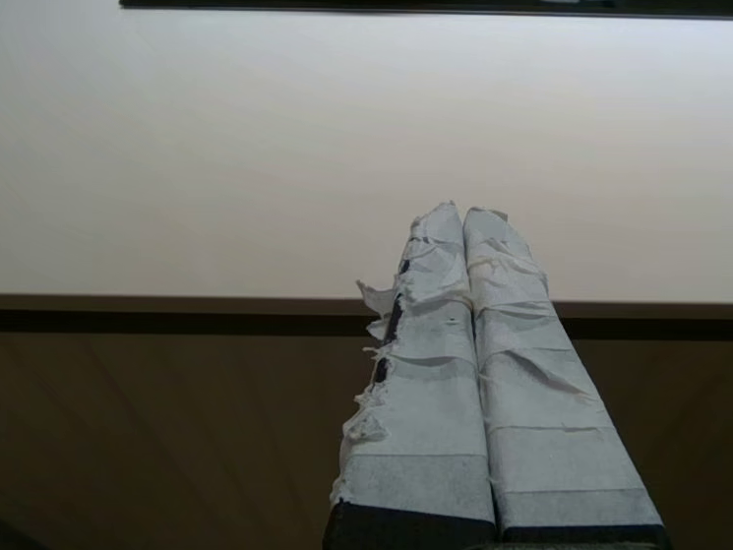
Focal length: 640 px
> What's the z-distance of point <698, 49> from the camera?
I'd estimate 295 mm.
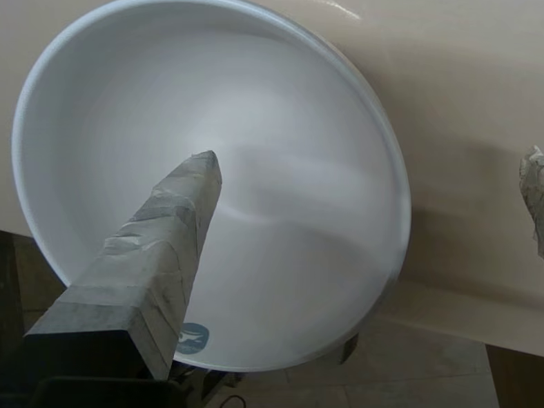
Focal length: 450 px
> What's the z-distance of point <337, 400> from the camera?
I'd estimate 1486 mm.
